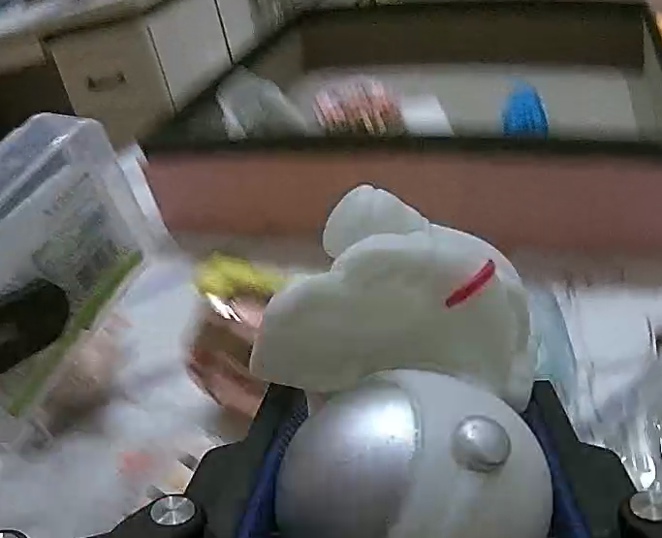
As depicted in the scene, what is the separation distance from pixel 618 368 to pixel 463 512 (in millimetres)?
149

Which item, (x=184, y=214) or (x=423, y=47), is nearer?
(x=184, y=214)

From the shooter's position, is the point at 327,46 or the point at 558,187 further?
the point at 327,46

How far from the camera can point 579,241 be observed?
0.823 feet

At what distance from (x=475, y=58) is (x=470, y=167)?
0.740 ft

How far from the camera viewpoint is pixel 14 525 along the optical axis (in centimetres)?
19.3

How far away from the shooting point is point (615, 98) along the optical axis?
35.6 centimetres

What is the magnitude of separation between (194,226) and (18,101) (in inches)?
92.22

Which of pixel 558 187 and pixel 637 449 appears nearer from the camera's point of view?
pixel 637 449

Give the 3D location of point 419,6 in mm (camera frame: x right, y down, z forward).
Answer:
(65, -205, 432)

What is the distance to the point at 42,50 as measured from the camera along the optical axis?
3.896ft

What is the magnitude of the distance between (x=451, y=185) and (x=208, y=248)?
133mm

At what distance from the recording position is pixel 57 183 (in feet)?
0.522

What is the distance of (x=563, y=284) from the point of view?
0.783 feet

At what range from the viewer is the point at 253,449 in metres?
0.095

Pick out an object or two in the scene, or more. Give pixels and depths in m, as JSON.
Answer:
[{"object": "pink box", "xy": [427, 185], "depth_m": 0.261}]

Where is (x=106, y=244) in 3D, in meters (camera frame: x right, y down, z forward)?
(-0.070, -0.007, 0.176)

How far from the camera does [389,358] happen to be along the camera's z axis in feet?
0.345
